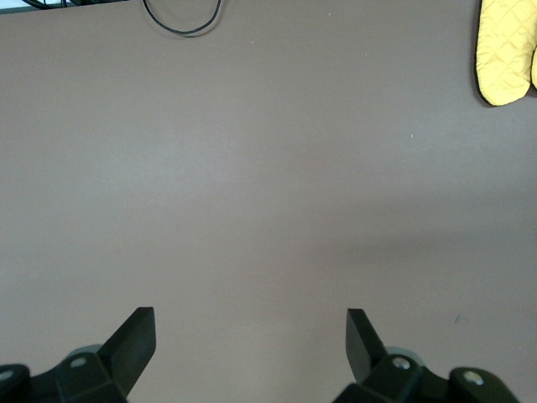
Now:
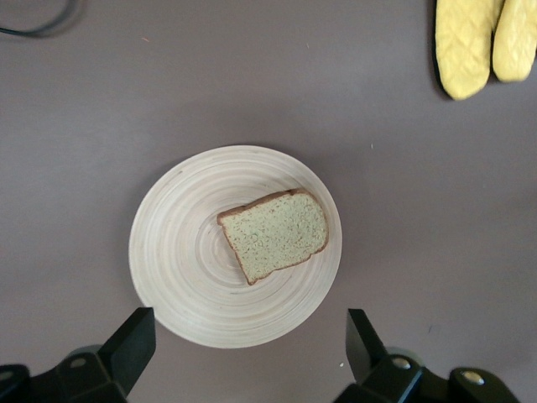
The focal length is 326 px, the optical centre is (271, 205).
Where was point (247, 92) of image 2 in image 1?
[316, 83]
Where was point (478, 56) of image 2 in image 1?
[518, 71]
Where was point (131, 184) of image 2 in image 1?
[224, 137]
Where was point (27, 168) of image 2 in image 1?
[164, 116]
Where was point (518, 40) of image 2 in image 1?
out of view
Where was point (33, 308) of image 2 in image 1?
[144, 212]
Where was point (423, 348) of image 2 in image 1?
[448, 337]
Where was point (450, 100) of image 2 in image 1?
[490, 106]
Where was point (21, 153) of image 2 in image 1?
[163, 106]
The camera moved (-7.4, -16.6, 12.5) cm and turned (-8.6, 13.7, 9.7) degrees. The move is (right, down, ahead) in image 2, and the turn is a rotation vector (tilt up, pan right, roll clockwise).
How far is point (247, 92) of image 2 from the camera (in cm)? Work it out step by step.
In image 1: (316, 83)
Lens distortion: small
Corrected for the turn = (316, 83) rotated by (8.6, -13.7, -9.7) degrees = (211, 23)
Disparity in y = 23 - 92 = -69 px
Pixels from centre = 23 - 205 = -182 px
Depth = (focal length × move down - pixels from centre × move ahead) / disparity = (326 × (-16.6) - (-182) × 12.5) / (-69) = (-5411.6 - (-2275)) / (-69) = -3136.6 / (-69) = 45.5 cm
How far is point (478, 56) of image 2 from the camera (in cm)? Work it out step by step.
In image 1: (518, 71)
Lens distortion: small
Corrected for the turn = (518, 71) rotated by (8.6, -13.7, -9.7) degrees = (399, 0)
Disparity in x = 399 - 478 = -79 px
Pixels from centre = 399 - 271 = 128 px
Depth = (focal length × move right - pixels from centre × move ahead) / disparity = (326 × (-7.4) - 128 × 12.5) / (-79) = (-2412.4 - 1600) / (-79) = -4012.4 / (-79) = 50.8 cm
